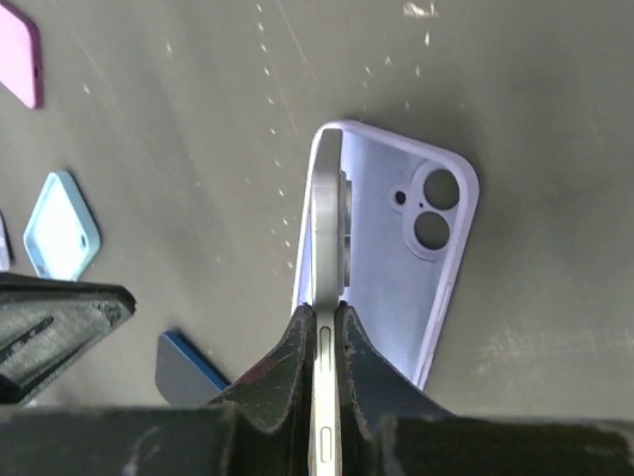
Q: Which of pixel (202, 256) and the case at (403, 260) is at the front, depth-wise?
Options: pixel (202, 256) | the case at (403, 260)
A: the case at (403, 260)
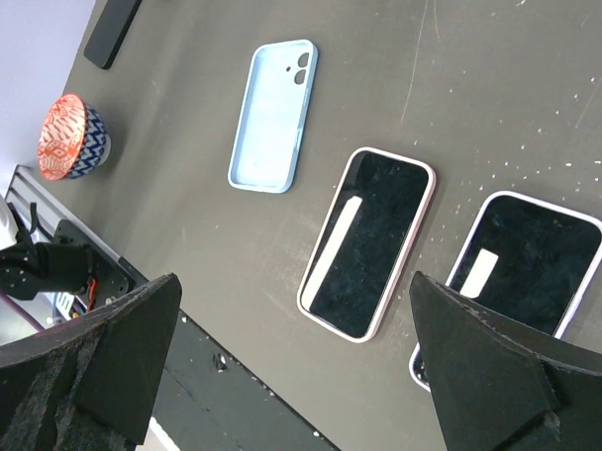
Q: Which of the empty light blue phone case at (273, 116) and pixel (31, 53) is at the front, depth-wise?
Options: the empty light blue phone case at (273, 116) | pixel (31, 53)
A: the empty light blue phone case at (273, 116)
